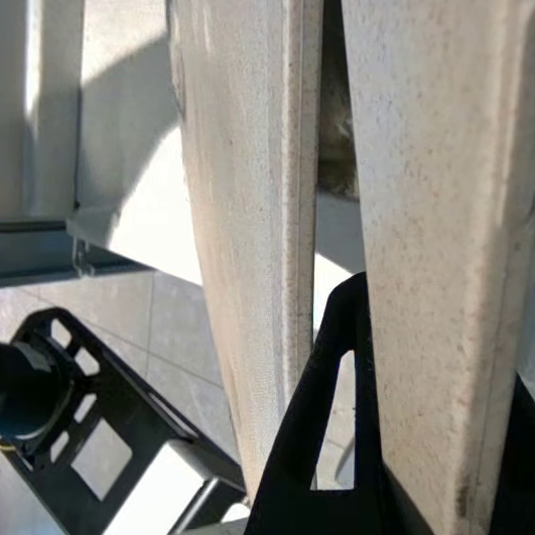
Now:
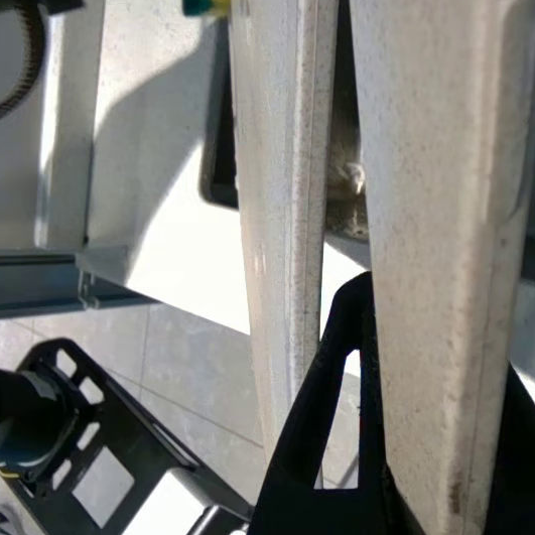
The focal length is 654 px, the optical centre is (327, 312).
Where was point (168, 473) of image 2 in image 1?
[166, 445]
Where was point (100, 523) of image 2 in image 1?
[99, 496]
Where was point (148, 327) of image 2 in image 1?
[154, 293]
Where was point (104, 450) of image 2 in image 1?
[101, 422]
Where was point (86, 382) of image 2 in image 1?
[81, 353]
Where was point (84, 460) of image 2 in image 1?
[81, 433]
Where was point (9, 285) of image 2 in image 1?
out of view
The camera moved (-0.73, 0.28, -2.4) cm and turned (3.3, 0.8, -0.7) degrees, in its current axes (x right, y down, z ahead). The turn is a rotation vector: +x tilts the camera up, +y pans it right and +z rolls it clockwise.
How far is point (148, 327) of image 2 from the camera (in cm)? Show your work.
In image 1: (154, 293)
Lens distortion: small
With the camera's turn undone = (154, 293) rotated by (-3.3, -0.8, 0.7) degrees = (144, 329)
Parallax in x = 144 - 148 = -4 px, too small to triangulate
Depth by eye ≈ 196.3 cm
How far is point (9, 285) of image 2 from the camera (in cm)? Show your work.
In image 1: out of view, so can't triangulate
Depth by eye ≈ 67.6 cm
